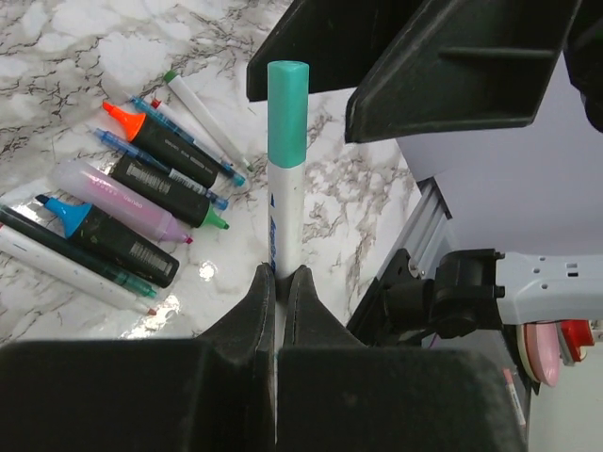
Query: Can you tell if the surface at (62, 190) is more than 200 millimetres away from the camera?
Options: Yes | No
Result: Yes
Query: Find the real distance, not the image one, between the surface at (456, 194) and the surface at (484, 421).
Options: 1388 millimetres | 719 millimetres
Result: 719 millimetres
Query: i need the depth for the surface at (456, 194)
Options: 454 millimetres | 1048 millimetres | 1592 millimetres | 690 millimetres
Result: 690 millimetres
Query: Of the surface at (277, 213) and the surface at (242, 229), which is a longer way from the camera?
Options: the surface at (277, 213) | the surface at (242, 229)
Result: the surface at (242, 229)
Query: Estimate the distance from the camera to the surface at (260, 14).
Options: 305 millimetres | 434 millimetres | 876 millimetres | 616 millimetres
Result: 434 millimetres
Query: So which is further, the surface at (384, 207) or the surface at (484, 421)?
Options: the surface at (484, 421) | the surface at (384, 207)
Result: the surface at (384, 207)
